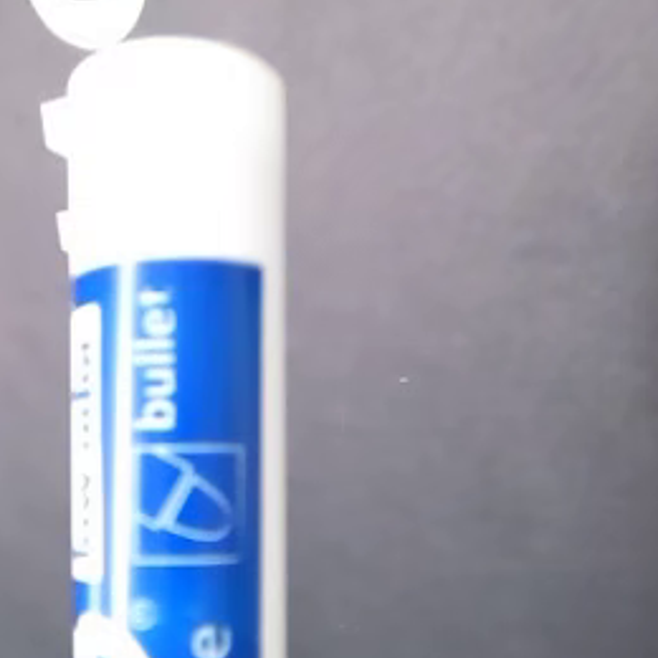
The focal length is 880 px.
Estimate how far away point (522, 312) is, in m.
0.135
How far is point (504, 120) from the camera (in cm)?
12.5
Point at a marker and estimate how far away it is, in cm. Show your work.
Pixel: (168, 540)
Endpoints: (70, 529), (283, 528)
Apparent size = sqrt((283 - 70)^2 + (529 - 528)^2) = 213 px
Real size ≈ 2.0 cm
Distance from the camera = focal length * real size / apparent size = 880 * 2.0 / 213 = 8.3 cm
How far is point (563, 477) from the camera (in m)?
0.142
